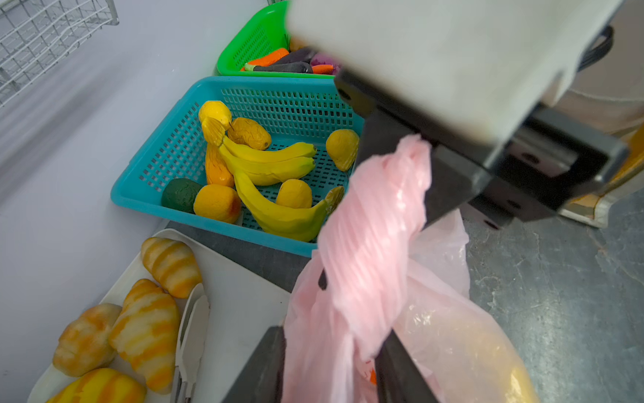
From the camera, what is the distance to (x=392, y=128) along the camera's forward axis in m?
0.09

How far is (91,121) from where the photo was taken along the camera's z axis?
0.36 m

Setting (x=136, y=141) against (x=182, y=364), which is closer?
(x=182, y=364)

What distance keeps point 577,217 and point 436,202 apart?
363 mm

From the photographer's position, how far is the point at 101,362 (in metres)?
0.32

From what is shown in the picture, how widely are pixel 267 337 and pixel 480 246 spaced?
0.33 m

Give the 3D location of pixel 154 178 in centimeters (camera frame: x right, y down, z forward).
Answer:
(-27.3, -3.5, 40.7)

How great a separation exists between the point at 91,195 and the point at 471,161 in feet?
1.59

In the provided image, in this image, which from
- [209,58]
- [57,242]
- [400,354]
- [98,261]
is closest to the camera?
[400,354]

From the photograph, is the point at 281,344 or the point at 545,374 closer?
the point at 281,344

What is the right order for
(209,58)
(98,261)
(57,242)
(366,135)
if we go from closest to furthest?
1. (366,135)
2. (57,242)
3. (98,261)
4. (209,58)

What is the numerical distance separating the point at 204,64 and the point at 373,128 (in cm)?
53.1

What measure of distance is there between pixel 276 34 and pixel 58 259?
1.912 ft

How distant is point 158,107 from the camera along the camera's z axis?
1.428 ft

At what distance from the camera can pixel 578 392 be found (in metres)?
0.24

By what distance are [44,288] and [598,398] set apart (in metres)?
0.66

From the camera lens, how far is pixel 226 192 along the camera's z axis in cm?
38.2

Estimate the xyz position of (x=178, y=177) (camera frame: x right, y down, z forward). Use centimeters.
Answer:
(-25.1, -4.0, 43.5)

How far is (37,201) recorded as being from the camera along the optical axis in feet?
1.06

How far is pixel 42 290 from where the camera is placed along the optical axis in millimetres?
342

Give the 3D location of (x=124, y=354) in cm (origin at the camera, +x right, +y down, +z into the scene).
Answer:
(-24.2, 17.5, 30.9)

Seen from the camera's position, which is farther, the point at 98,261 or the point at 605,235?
the point at 98,261

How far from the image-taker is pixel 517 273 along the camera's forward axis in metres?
0.30
